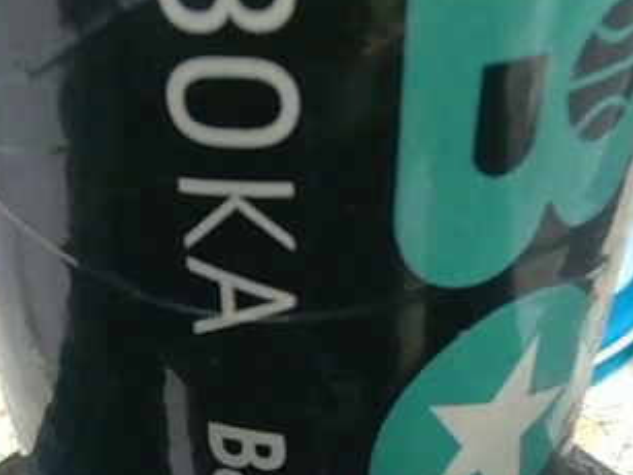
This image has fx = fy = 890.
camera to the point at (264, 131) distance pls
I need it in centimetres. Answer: The depth is 6.4 cm.
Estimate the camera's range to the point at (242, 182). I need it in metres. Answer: The camera is 0.066 m from the point at (242, 182).
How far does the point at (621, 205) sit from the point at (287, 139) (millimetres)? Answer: roughly 34 mm
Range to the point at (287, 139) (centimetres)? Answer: The camera is 6.5 cm from the point at (287, 139).
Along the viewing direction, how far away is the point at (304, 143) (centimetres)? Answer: It's roughly 6.5 cm from the lens.
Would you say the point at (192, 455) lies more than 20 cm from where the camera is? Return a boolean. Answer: false
